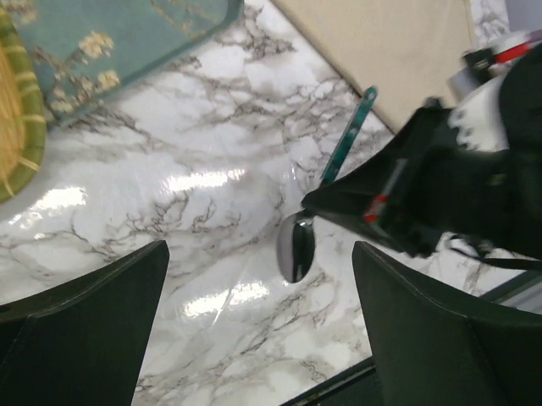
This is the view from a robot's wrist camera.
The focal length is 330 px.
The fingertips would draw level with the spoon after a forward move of 0.070 metres.
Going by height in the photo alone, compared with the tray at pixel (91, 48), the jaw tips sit lower.
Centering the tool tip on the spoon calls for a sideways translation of 0.026 metres right.
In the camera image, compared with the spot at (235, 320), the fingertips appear higher.
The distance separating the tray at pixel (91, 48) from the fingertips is 0.238 metres.
